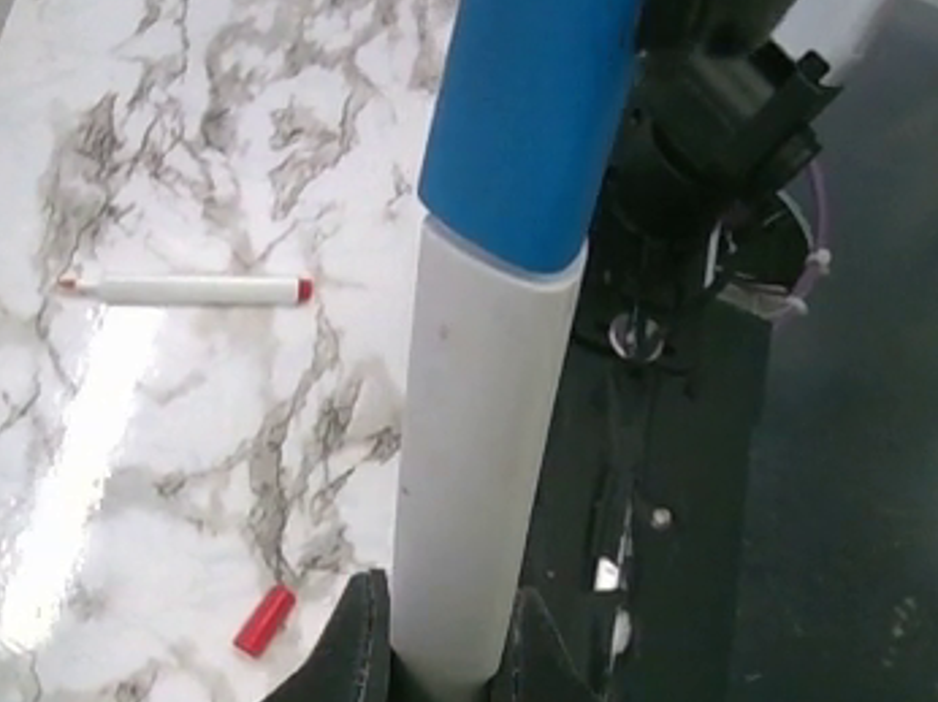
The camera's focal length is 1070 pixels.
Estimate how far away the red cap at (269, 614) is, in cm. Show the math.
Physical size ≈ 3.3 cm
Endpoints: (243, 652), (289, 588)
Apparent size = √((289 − 243)² + (652 − 588)²) = 79 px
Depth = focal length × physical size / apparent size = 1070 × 3.3 / 79 = 44.7 cm
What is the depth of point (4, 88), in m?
0.498
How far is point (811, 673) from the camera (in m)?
0.528
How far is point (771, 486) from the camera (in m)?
0.559
